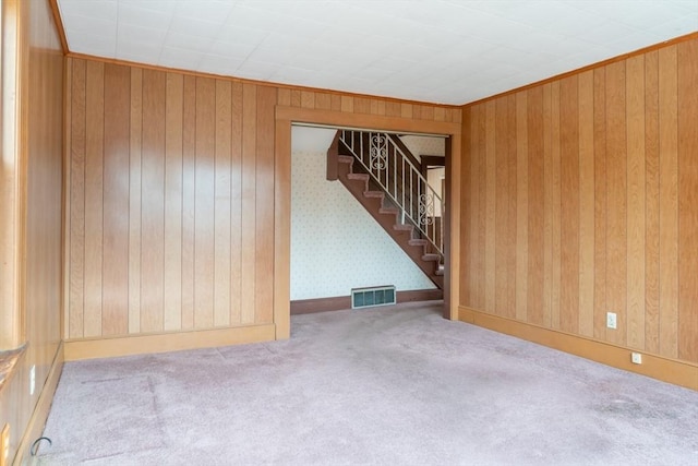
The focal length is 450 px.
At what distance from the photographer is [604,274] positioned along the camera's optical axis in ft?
12.0

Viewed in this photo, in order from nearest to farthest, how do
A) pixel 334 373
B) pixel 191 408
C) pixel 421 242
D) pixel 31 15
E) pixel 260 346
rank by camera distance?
1. pixel 31 15
2. pixel 191 408
3. pixel 334 373
4. pixel 260 346
5. pixel 421 242

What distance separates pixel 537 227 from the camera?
4266 mm

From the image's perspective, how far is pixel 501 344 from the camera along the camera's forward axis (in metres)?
4.21

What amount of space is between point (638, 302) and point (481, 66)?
2.22 metres

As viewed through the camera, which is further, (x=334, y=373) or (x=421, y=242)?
(x=421, y=242)

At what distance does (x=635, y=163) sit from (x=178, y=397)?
3.64 m

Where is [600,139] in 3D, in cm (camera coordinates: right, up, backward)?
(204, 76, -369)

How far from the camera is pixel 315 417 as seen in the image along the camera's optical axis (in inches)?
102

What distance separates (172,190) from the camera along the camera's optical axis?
156 inches

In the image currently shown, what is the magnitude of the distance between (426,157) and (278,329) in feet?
12.5

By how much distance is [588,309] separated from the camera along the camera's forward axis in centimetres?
380

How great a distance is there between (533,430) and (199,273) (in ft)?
9.60

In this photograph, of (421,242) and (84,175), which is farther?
(421,242)

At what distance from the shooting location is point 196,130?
13.2ft

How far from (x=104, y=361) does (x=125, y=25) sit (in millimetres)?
2500

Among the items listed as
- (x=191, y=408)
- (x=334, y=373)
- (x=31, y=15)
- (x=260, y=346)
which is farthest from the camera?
(x=260, y=346)

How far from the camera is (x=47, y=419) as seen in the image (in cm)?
252

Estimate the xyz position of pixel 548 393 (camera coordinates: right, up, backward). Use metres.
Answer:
(1.31, -1.05, -2.99)

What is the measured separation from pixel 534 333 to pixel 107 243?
386 cm

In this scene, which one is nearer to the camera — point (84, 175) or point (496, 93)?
point (84, 175)

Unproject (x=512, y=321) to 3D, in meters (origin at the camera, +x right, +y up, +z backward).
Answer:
(1.62, -0.88, -4.52)

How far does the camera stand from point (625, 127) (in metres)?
3.50
